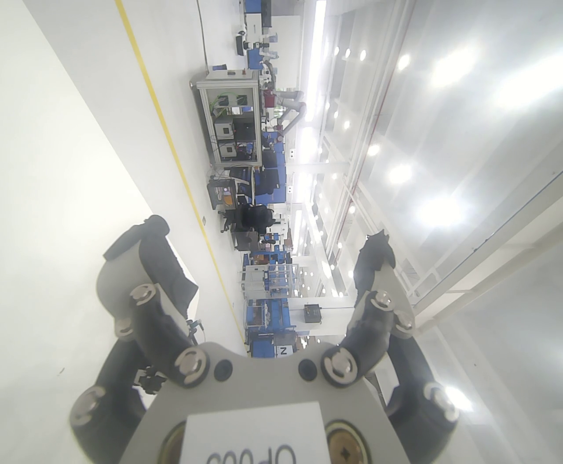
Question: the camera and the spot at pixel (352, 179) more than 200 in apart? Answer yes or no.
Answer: Yes

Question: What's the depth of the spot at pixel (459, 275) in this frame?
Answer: Around 403.9 cm.

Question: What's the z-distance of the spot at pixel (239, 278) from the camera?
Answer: The depth is 535.7 cm.

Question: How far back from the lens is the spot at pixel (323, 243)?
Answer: Around 745.1 cm.

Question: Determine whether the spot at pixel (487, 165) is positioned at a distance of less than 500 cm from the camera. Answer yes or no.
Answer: Yes

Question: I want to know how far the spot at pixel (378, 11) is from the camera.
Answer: 439.0 cm or so.

